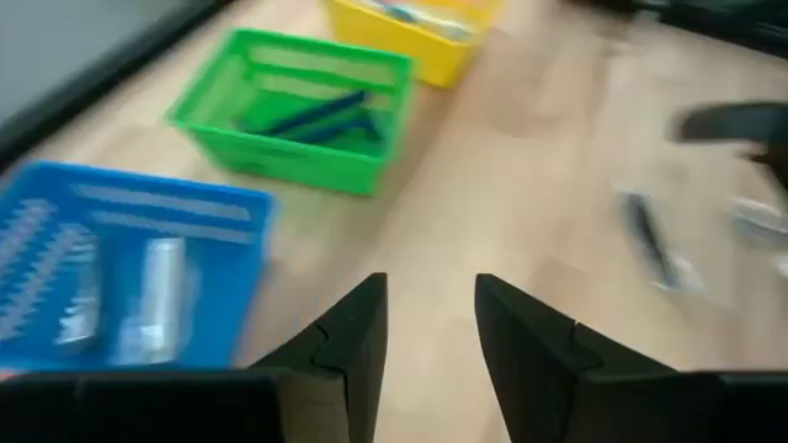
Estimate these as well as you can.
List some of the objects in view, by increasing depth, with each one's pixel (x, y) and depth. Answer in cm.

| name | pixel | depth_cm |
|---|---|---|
| clear plastic object | [158, 329] | 23.4 |
| blue plastic bin | [224, 230] | 25.6 |
| dark blue pen | [323, 135] | 31.7 |
| dark blue pen | [329, 108] | 32.3 |
| green plastic bin | [257, 78] | 34.2 |
| yellow plastic bin | [441, 62] | 35.5 |

